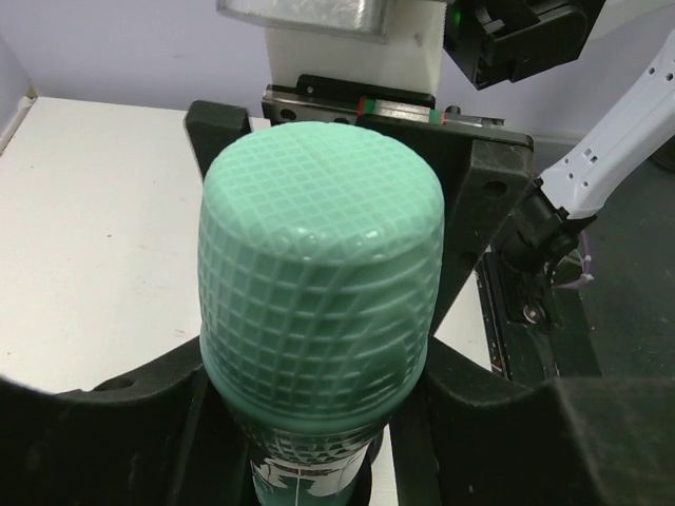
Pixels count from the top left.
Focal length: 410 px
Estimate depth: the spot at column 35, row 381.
44.9cm

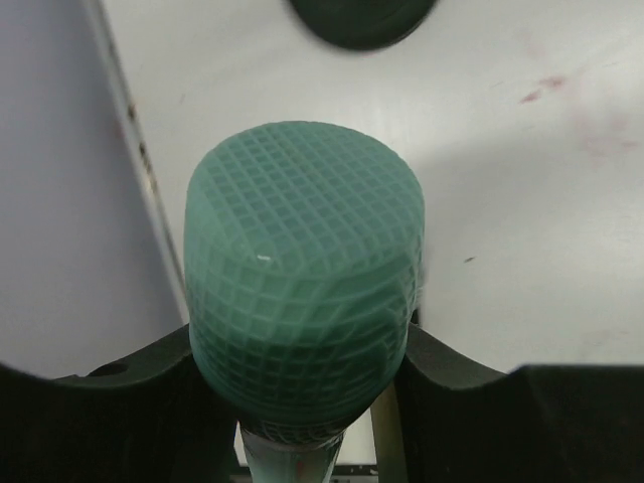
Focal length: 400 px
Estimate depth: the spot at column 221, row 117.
31.5cm

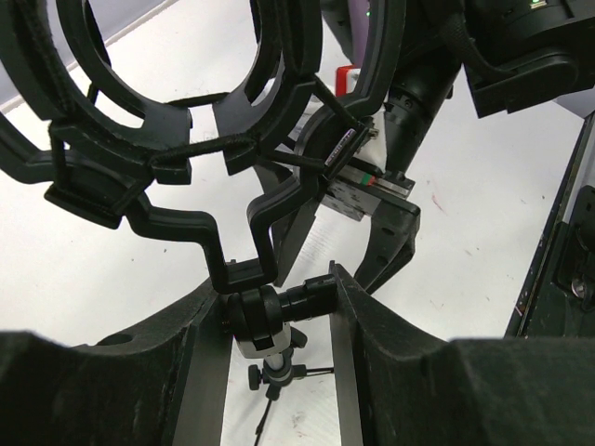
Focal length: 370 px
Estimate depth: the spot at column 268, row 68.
9.5cm

